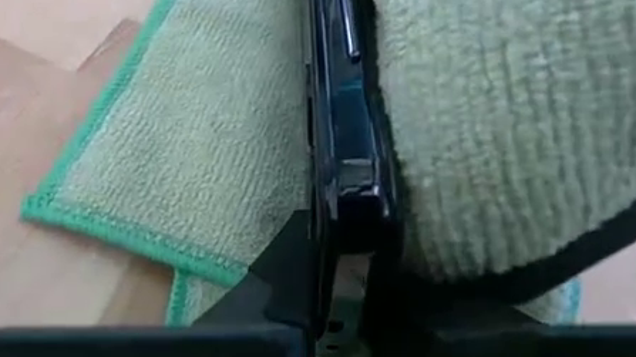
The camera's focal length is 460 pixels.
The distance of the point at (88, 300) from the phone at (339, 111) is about 86 millimetres.
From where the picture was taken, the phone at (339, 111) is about 71 millimetres away.
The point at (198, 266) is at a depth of 124 millimetres.
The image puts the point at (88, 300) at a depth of 115 millimetres.
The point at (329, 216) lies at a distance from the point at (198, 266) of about 70 millimetres.
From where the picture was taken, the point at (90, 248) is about 121 millimetres away.
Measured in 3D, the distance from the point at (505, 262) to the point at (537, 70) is 28 millimetres.
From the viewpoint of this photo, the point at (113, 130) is 134 millimetres away.
